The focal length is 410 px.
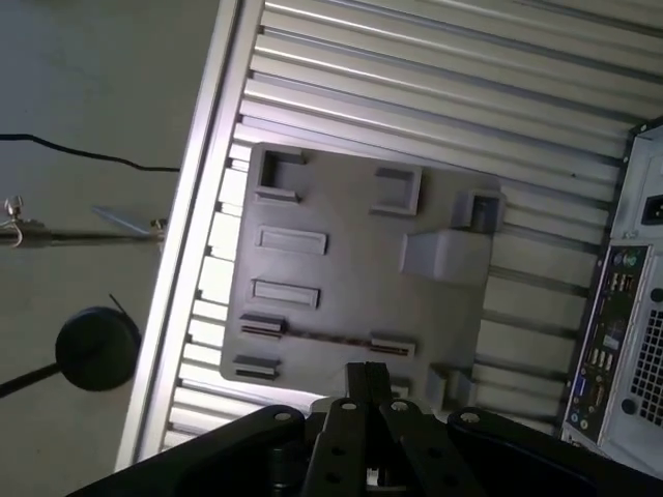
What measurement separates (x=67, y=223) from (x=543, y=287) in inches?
48.78

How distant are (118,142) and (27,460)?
962 mm

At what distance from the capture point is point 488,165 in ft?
1.171

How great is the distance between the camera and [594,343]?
13.27 inches

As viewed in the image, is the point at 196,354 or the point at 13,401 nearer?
the point at 196,354

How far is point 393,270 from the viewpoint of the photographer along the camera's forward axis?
0.350m

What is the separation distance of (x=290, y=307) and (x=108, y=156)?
105.4cm

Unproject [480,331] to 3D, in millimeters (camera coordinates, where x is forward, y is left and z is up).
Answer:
(360, -131, -70)

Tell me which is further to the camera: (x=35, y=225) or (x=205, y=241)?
(x=35, y=225)

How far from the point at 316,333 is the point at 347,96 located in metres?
0.207

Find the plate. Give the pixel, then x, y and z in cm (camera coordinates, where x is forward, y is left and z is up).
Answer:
(352, 269), at (34.9, -1.8, -1.4)

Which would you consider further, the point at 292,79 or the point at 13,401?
the point at 13,401

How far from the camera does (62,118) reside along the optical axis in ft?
3.785

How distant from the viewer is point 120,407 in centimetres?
118.1

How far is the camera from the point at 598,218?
1.175ft

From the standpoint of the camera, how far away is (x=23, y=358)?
116.0 centimetres

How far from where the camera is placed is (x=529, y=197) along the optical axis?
1.173ft

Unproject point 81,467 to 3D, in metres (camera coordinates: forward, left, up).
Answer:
(1.190, 0.737, -0.631)
